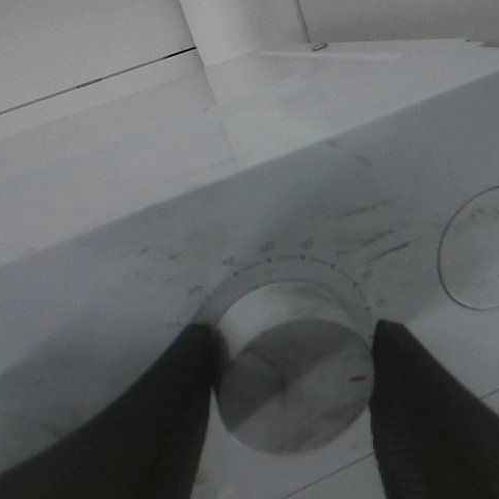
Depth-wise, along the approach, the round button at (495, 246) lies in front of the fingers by 3 centimeters.
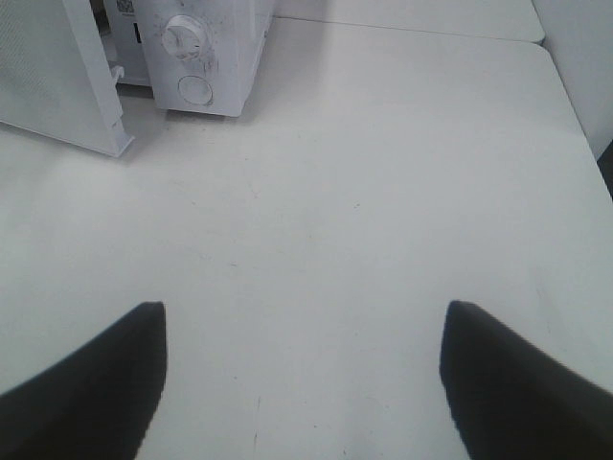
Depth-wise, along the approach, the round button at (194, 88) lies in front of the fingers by 41 centimeters.
